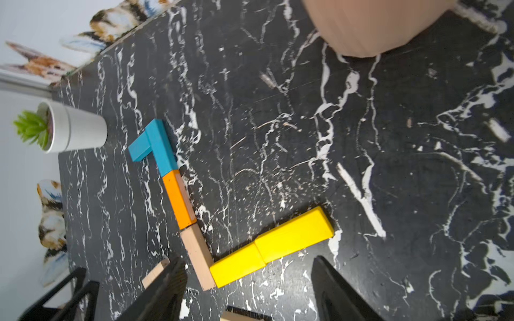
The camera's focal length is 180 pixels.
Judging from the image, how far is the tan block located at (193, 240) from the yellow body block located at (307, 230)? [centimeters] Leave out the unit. 17.6
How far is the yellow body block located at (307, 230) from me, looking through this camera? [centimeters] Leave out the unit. 19.8
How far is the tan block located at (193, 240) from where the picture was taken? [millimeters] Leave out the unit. 278
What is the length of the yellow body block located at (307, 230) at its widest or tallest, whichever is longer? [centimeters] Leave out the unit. 9.1
